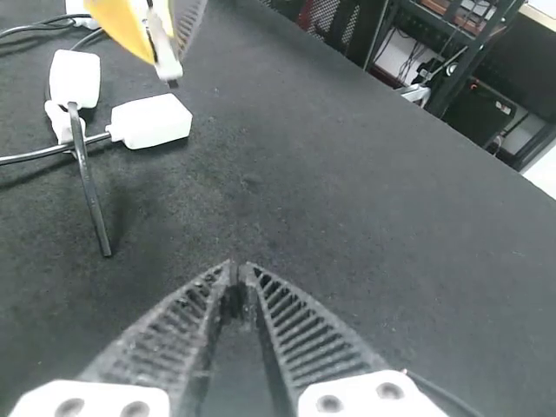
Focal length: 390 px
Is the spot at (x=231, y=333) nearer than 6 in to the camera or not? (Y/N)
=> N.
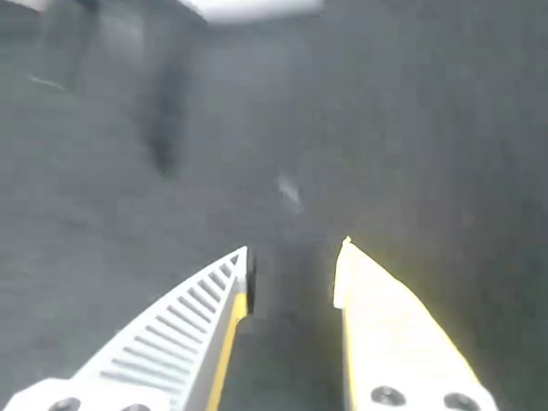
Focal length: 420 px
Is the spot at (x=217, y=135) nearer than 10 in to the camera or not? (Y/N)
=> Y.
